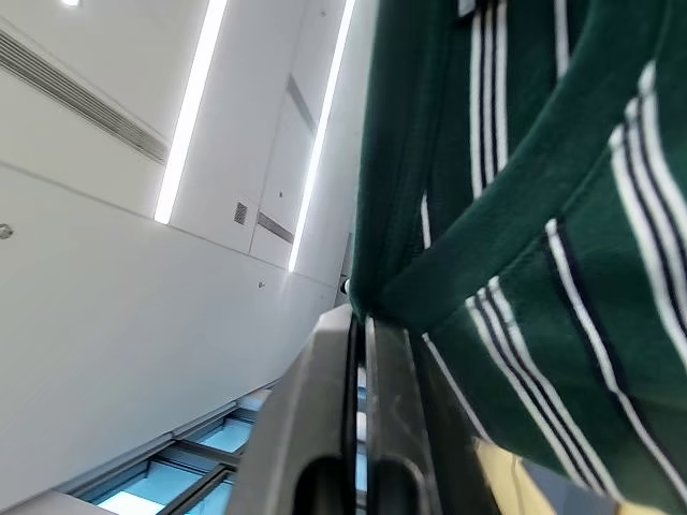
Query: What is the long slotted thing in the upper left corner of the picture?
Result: It is an air vent in the white ceiling.
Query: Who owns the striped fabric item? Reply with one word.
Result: Unknown
Query: how far is the T-shirt at (515, 215) from pixel (450, 393) in real life
No need to be exact. Say it as you would aloud.
Result: five centimetres
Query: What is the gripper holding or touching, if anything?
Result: Green striped fabric
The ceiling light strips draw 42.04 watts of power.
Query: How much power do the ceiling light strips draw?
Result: 42.04 watts
Query: How far does pixel (549, 91) lie from the point of view of this shot? No need to be exact. Say it as you would aloud.
Result: nine centimetres
Query: What's the depth of the T-shirt at (515, 215) in this frame? No need to be exact. Say it as you would aloud.
Result: nine centimetres
Query: Distance of pixel (481, 88) from the lens? No need to be exact. Say it as you would aloud.
Result: nine centimetres
